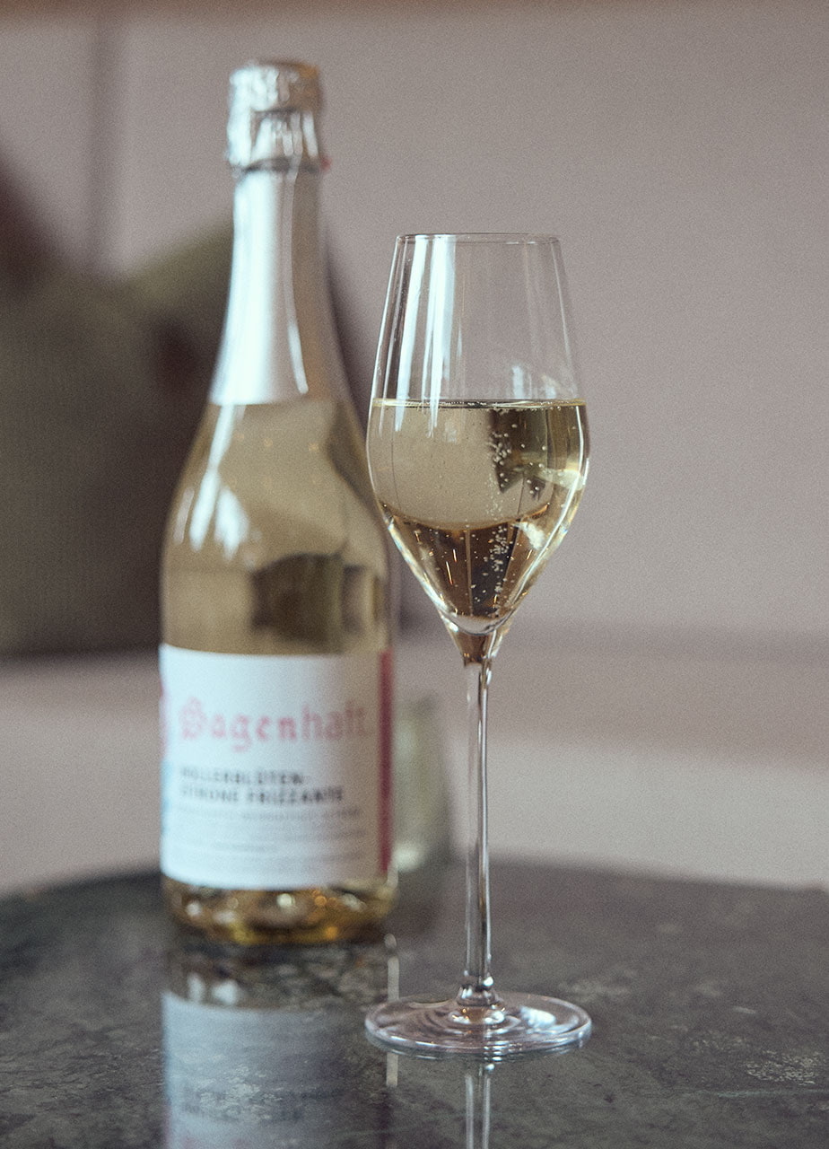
Question: length the bottle neck at column 277, row 292 please
(Unit: m)
Answer: 0.088 m

Question: Looking at this photo, is the glass stem at column 479, row 842 or the bottle neck at column 277, row 292 farther from where the picture was taken?
Answer: the bottle neck

Question: what length is the sparkling wine bottle at column 277, row 579
(Unit: m)
Answer: 0.304 m

Question: In the real world, how long is the champagne flute at column 475, row 533? (Unit: m)
Answer: 0.238 m

Question: How wide does the hand have to open to take the bottle label at column 274, row 768? (Unit: m)
Answer: 0.077 m

Question: Determine the physical width of the sparkling wine bottle at column 277, row 579. (Unit: m)
Answer: 0.076 m

